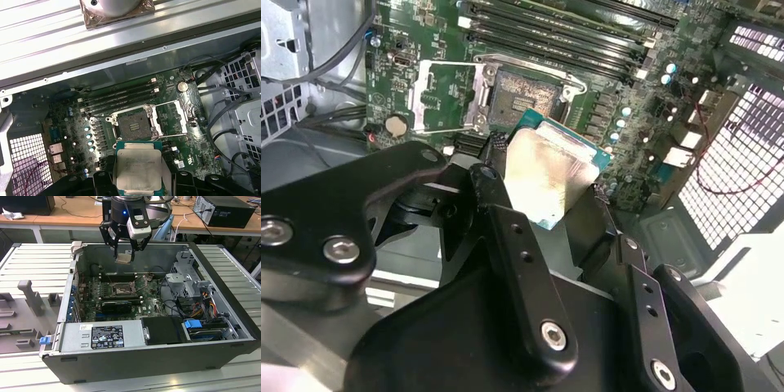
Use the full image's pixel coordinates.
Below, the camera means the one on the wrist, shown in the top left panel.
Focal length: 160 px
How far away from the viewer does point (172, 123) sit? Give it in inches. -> It's roughly 13 inches from the lens.
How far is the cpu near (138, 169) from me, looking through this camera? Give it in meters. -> 0.15 meters from the camera.
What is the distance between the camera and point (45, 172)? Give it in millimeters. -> Looks like 268 millimeters.
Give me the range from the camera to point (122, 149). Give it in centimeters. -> Around 16 centimeters.
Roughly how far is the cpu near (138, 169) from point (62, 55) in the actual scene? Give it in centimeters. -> 31 centimeters or so.
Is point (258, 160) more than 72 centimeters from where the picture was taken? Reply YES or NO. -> NO
